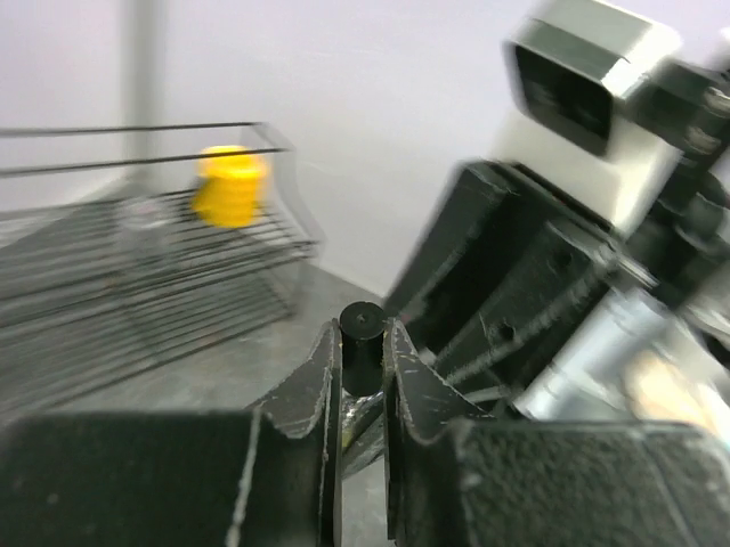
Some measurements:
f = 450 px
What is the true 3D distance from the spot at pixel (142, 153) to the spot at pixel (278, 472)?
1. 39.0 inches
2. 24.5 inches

1

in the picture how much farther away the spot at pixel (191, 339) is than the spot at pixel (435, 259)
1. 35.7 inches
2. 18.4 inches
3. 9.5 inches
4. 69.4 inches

2

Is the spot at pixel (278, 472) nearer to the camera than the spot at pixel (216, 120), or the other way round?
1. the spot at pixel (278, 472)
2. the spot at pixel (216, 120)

1

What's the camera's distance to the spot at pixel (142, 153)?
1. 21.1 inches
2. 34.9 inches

2

